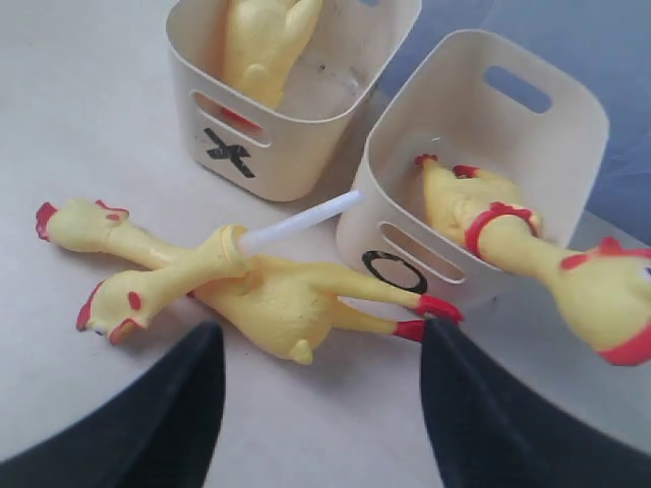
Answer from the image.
my fingertips and the rubber chicken near (600, 287): how far apart? Answer: Close to 19.8 cm.
